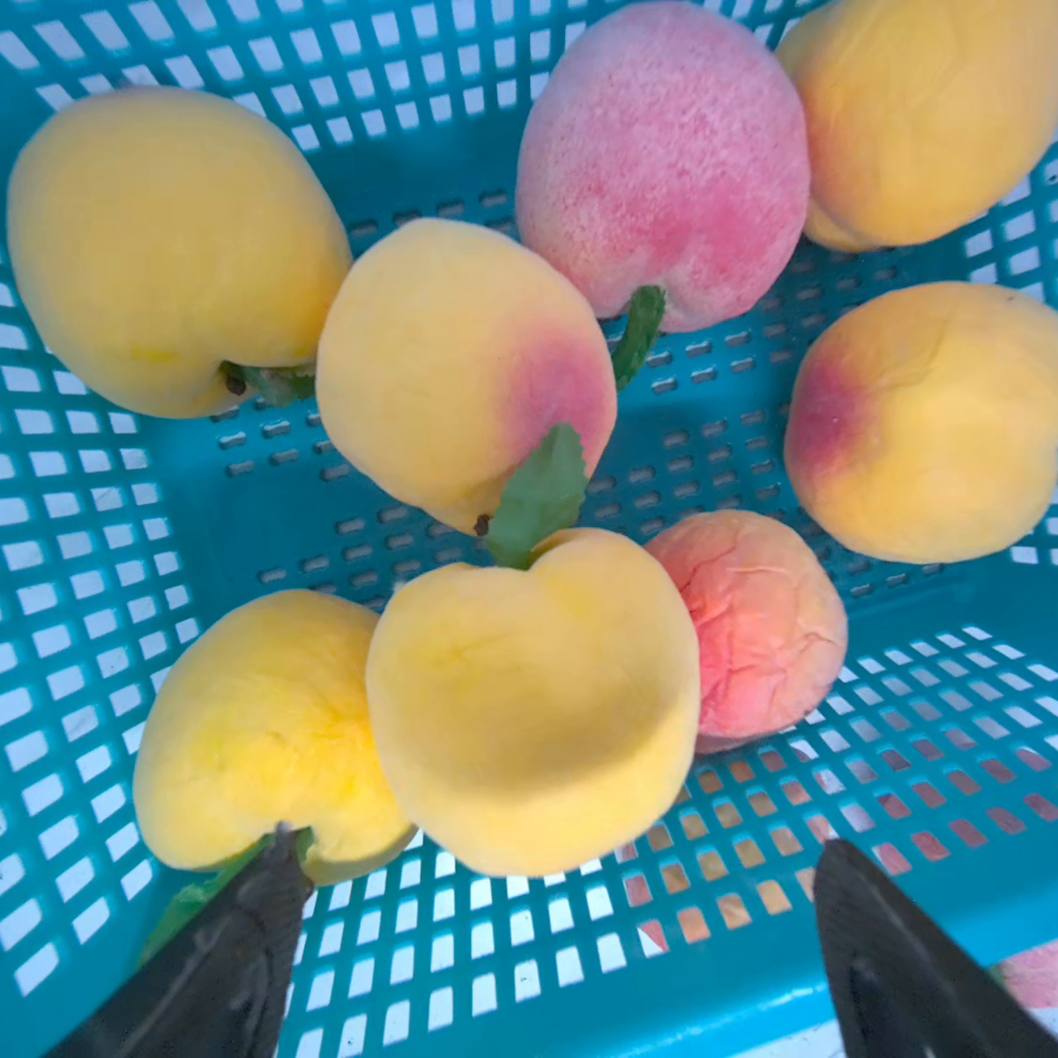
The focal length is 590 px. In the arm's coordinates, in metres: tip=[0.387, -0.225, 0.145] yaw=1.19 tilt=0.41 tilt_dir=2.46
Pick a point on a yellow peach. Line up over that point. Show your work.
Yellow peach: pixel (528, 705)
Where the gripper would land: (527, 807)
Offset right in the picture ≈ 0.000 m
Offset up in the picture ≈ 0.018 m
Picture right, in the arm's axes = (cos(yaw), sin(yaw)) = (cos(1.19), sin(1.19)) = (0.372, 0.928)
Picture up, in the arm's axes = (-sin(yaw), cos(yaw)) = (-0.928, 0.372)
Move = offset right × picture right + offset up × picture up = 0.000 × (0.372, 0.928) + 0.018 × (-0.928, 0.372) = (-0.017, 0.007) m
Target = tip + move = (0.387, -0.225) + (-0.017, 0.007) = (0.370, -0.218) m
Length of the move = √((-0.017)² + 0.007²) = 0.018 m
Lined up to begin with (within 0.02 m)? 0.018 < 0.02, so yes
